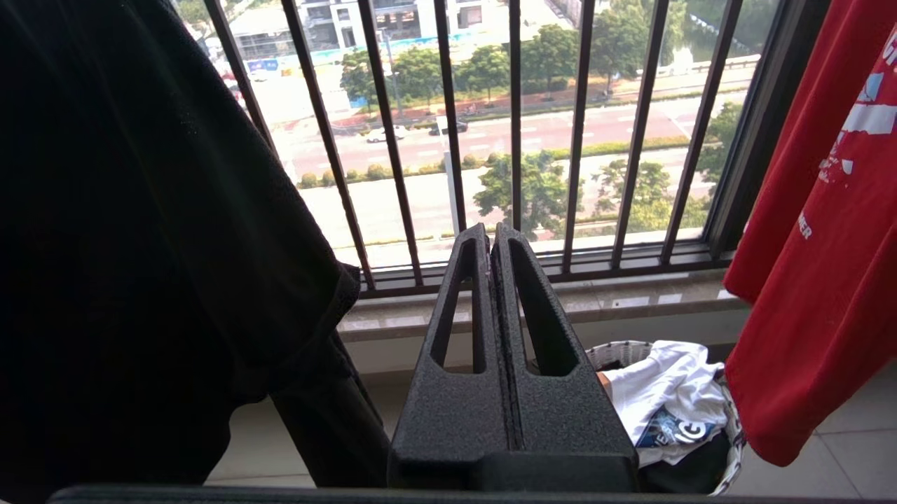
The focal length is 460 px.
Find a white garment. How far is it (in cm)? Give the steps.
Pixel: (668, 401)
Endpoints: (651, 346), (695, 448)
Size in pixels = √((695 - 651)² + (448 - 346)²) = 111 px
True size ≈ 21.4 cm
Depth = focal length × true size / size in pixels = 460 × 21.4 / 111 = 88.7 cm
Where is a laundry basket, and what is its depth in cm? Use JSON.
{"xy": [624, 352], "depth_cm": 102.3}
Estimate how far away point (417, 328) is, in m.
1.205
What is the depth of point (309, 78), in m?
0.909
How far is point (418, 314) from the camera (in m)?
1.227
